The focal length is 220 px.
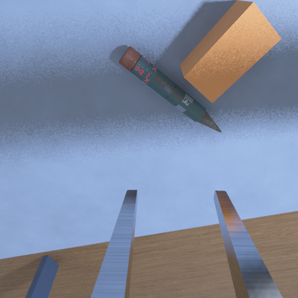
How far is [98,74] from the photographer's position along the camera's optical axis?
0.212m

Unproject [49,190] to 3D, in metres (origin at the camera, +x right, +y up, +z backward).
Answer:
(-0.137, -0.057, -0.308)

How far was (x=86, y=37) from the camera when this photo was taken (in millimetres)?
193

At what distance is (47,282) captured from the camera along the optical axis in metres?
1.740

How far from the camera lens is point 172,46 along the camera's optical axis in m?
0.195

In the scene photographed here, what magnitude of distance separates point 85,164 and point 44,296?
6.271 ft

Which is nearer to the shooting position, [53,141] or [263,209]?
[53,141]

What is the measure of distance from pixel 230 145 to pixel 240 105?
51mm

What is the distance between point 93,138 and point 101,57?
0.301ft

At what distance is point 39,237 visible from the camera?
375 mm

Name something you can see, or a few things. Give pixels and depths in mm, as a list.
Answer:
- block [229,49]: 162 mm
- marker [165,87]: 200 mm

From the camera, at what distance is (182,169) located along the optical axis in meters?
0.279

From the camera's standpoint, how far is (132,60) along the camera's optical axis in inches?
7.35

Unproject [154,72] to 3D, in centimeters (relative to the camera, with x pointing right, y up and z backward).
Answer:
(0.5, 6.8, -19.4)

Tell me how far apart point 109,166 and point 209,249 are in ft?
5.641

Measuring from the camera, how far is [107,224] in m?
0.351
